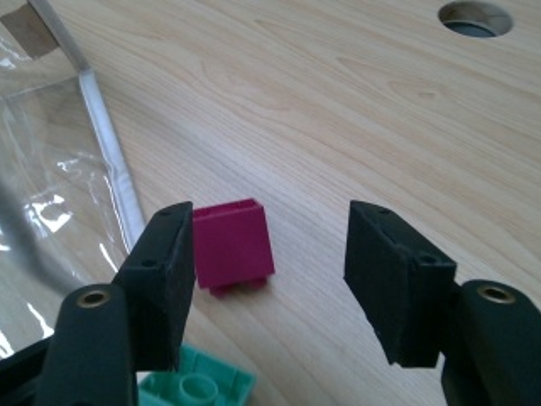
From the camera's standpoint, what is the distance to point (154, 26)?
27.7cm

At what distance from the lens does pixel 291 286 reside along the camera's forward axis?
160mm

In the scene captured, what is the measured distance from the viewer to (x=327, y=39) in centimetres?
26.4

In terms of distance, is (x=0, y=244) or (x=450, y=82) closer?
(x=0, y=244)

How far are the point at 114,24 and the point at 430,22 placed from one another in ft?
0.786

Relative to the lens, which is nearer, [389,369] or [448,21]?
[389,369]

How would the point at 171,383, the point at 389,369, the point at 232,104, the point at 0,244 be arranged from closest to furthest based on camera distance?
the point at 171,383
the point at 389,369
the point at 0,244
the point at 232,104

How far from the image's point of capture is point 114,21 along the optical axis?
0.931 feet

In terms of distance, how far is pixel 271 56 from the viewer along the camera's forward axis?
25.3cm

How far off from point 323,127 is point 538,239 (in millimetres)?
115

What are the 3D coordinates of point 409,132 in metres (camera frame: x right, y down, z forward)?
(0.077, -0.039, 0.212)

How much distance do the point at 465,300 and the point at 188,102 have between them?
7.81 inches

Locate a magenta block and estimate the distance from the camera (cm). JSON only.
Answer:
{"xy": [232, 246], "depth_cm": 14.9}

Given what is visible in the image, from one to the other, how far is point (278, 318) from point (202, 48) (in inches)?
7.84

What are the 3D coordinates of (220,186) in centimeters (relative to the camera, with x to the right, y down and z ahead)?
(-2.6, -0.8, 19.0)

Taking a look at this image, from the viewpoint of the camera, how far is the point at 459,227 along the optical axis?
0.178 meters

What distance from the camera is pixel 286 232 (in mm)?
175

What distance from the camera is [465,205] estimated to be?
18.5cm
